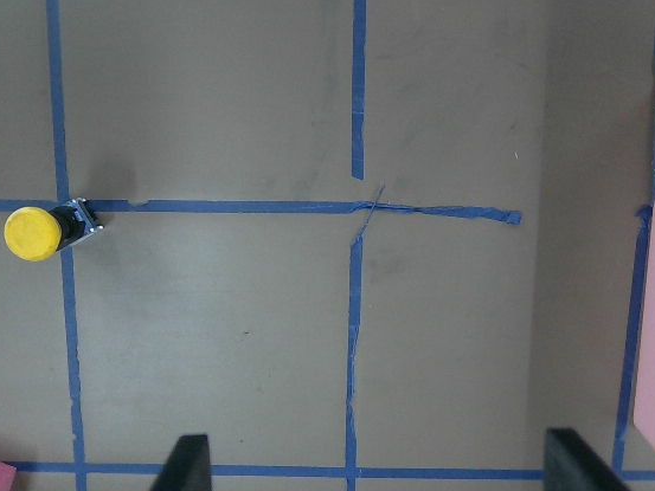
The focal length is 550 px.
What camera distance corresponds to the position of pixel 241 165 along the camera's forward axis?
17.51 inches

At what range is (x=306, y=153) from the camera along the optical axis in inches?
17.41

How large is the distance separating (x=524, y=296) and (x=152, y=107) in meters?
0.340

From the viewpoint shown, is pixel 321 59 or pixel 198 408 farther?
pixel 198 408

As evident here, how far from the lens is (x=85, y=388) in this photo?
1.570 feet

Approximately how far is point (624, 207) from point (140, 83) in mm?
401

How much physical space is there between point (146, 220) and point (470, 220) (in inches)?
10.47

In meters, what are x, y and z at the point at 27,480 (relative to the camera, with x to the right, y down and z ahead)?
(-0.269, 0.212, 0.494)

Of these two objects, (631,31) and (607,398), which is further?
(607,398)

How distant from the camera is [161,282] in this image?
46.2cm

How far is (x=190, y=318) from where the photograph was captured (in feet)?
1.530

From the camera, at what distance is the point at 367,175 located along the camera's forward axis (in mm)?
444

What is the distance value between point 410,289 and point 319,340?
0.290ft

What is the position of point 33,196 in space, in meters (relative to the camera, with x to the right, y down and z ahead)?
(-0.241, -0.040, 0.453)

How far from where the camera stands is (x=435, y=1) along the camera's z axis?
42.1 cm

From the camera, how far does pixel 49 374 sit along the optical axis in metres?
0.477

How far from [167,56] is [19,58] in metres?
0.118

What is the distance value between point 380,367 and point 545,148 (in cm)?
22.5

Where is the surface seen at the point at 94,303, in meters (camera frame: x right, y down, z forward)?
(-0.197, 0.049, 0.466)

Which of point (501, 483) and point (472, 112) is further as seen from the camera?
point (501, 483)

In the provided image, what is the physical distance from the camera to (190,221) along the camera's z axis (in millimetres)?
453
